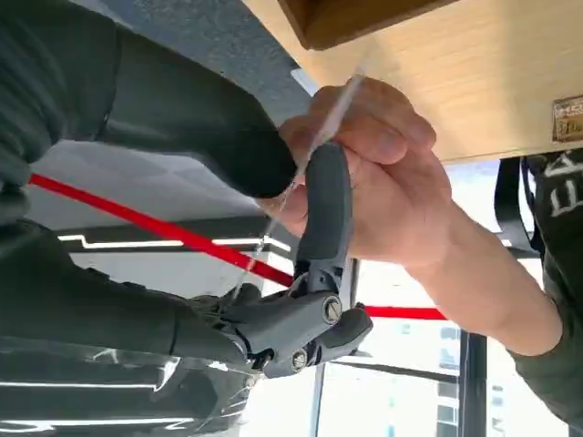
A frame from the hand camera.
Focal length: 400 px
Input: Less than 700 cm between the lens and pixel (230, 222)?
Output: yes
Input: Less than 60 cm between the lens and pixel (408, 36)?
Output: yes
Input: Less than 70 cm between the lens and pixel (451, 25)?
Output: yes
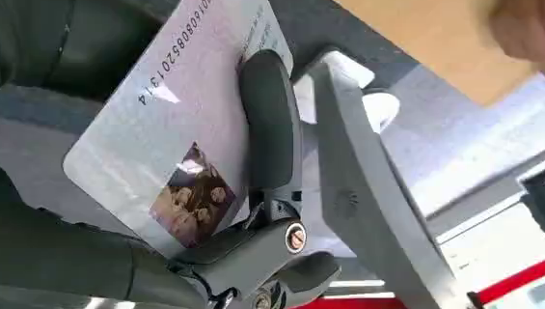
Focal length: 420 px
Input: Less than 500 cm between the lens and pixel (541, 170)?
Output: yes
Input: Less than 800 cm between the lens and pixel (492, 227)?
Output: yes
Input: Less than 300 cm between the lens and pixel (356, 104)?
Output: yes
